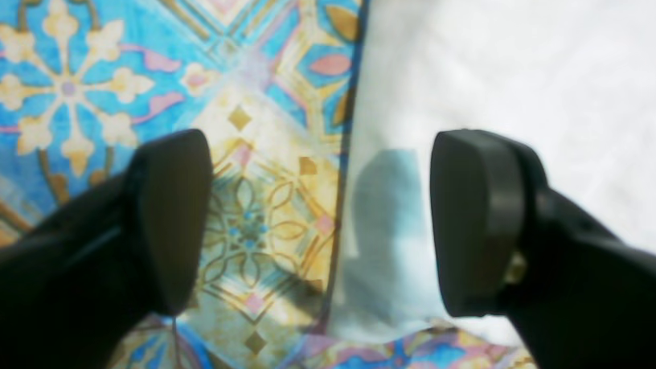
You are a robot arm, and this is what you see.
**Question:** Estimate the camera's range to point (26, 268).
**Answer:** 6.3 centimeters

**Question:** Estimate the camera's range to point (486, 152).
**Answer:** 8.3 centimeters

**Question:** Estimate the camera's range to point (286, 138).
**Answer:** 17.7 centimeters

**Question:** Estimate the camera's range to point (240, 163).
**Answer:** 17.7 centimeters

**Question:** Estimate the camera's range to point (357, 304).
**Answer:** 18.2 centimeters

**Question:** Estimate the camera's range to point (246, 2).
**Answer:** 17.0 centimeters

